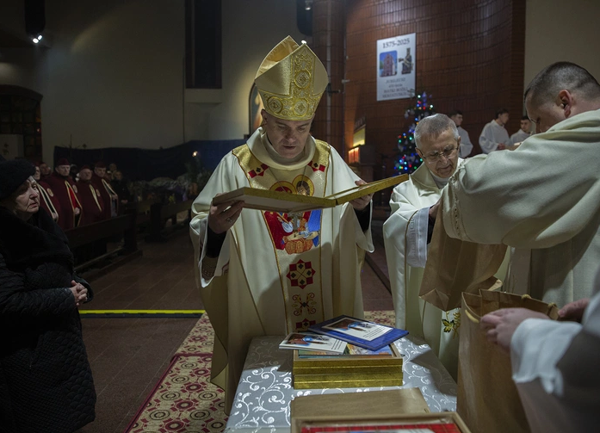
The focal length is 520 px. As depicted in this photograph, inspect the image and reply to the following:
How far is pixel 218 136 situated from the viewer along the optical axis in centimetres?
1506

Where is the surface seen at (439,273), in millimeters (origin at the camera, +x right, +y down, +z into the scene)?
(435, 177, 1616)

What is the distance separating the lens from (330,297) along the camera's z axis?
2143 millimetres

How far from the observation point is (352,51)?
13.4m

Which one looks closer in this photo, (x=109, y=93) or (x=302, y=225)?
(x=302, y=225)

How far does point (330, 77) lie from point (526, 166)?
6.02 meters

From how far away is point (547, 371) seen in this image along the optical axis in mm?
702

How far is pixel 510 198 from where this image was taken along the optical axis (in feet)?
4.16

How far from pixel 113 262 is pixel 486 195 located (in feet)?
22.9

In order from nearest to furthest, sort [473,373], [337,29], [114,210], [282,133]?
[473,373]
[282,133]
[337,29]
[114,210]

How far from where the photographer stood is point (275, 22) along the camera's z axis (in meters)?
14.4

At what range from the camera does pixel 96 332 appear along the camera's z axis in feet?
15.2

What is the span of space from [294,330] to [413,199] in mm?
889

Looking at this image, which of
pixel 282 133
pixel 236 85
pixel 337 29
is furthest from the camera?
pixel 236 85

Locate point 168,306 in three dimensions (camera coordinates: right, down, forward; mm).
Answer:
(-1405, 955, 5518)

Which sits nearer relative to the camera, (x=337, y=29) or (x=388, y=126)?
(x=337, y=29)

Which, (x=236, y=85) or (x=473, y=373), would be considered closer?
(x=473, y=373)

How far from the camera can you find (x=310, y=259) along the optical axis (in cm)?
212

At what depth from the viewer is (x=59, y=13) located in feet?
47.0

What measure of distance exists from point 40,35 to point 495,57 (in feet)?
36.8

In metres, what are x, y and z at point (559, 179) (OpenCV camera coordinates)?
(0.63, -0.09, 1.25)

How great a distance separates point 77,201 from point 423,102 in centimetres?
739

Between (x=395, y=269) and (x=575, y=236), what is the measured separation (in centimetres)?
113
